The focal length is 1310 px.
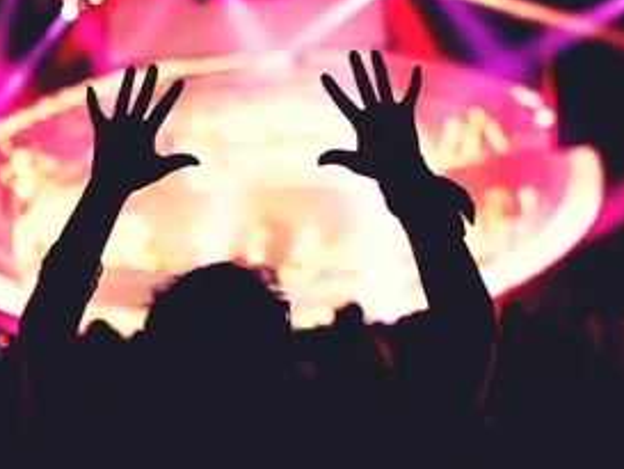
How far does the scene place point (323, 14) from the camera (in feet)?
36.4

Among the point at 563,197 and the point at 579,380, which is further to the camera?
the point at 563,197

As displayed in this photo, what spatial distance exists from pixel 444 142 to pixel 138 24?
112 inches

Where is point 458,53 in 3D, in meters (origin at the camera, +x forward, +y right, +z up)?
(11.10, 1.25, 1.54)

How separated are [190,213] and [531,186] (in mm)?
2812

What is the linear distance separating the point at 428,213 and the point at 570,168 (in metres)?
9.48

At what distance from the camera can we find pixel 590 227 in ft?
36.8

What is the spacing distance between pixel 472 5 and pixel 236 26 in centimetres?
202

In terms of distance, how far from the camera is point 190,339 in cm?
160

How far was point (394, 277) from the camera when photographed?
10621 millimetres

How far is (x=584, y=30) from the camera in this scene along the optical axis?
11.1 metres

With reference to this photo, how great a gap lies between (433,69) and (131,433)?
969 centimetres

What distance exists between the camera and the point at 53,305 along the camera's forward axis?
5.74 ft

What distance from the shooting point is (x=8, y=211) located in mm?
11060

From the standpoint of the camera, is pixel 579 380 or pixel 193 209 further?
pixel 193 209

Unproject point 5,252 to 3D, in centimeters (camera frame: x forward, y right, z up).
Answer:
(1103, -252, -15)

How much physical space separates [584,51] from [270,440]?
32.7 feet

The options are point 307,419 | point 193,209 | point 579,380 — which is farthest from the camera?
point 193,209

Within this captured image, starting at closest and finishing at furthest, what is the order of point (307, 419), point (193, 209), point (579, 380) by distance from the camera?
point (307, 419) → point (579, 380) → point (193, 209)

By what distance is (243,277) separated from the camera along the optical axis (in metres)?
1.64

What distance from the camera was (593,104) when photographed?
11234 millimetres

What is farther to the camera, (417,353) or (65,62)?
(65,62)

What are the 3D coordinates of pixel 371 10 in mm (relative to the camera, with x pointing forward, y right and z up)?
(11177, 509, 1923)
